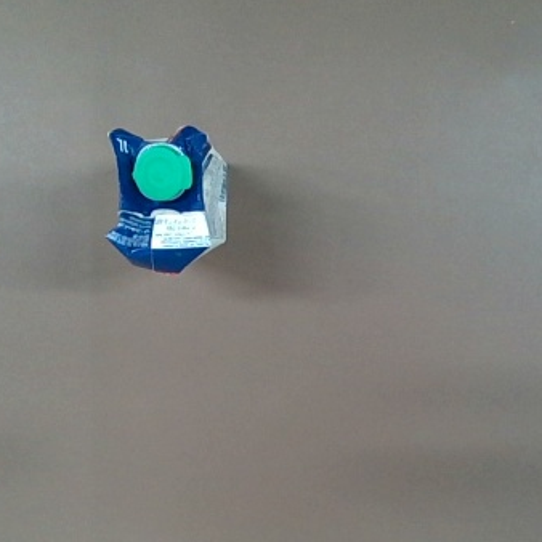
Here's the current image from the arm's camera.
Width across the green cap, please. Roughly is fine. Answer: My estimate is 0.03 meters.
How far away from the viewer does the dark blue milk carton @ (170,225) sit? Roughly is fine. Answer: I'd estimate 0.37 meters.
